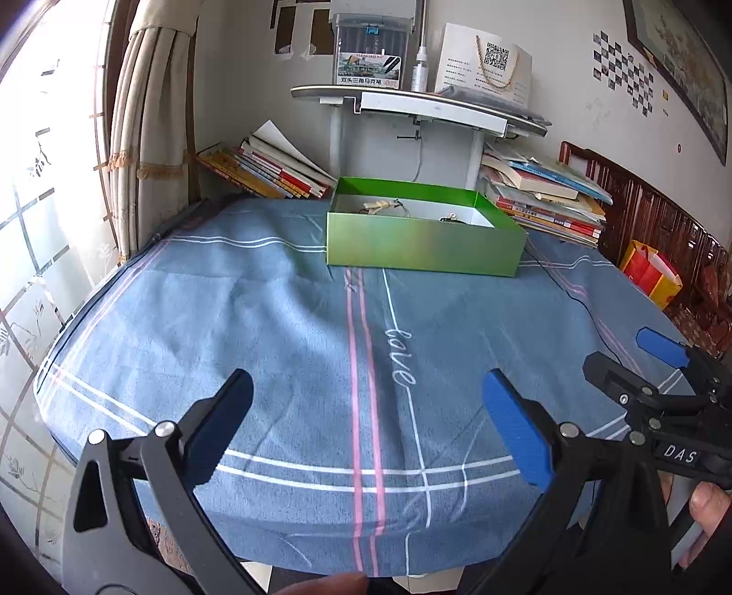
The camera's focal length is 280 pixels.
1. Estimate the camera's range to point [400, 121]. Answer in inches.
24.2 inches
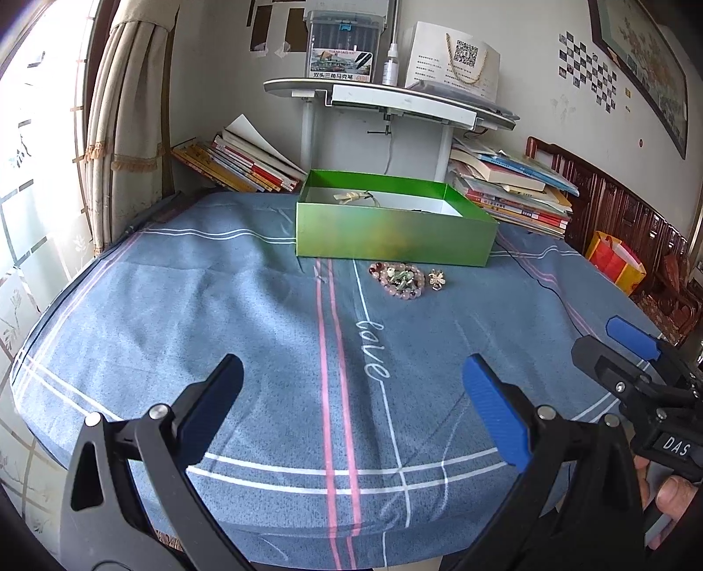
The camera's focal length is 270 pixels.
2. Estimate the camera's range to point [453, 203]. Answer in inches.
18.8 inches
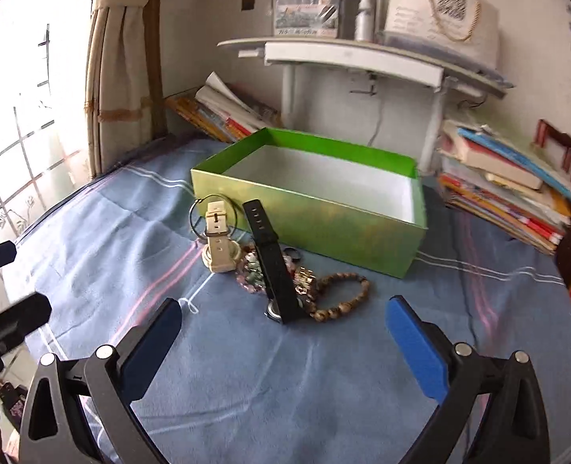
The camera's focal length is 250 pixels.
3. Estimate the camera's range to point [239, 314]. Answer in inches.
8.4 inches
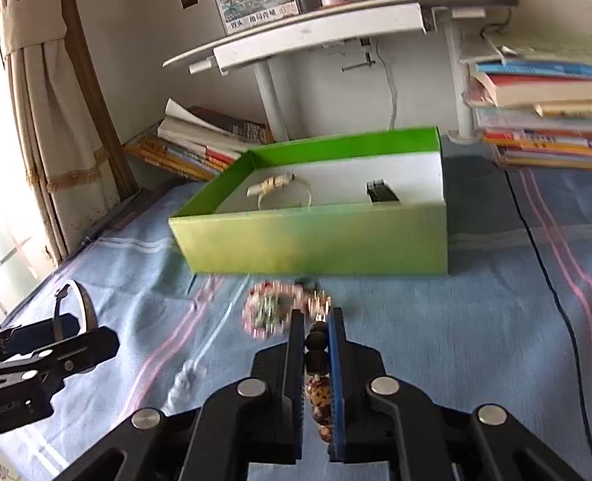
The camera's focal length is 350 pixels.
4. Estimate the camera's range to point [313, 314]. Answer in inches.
10.9 inches
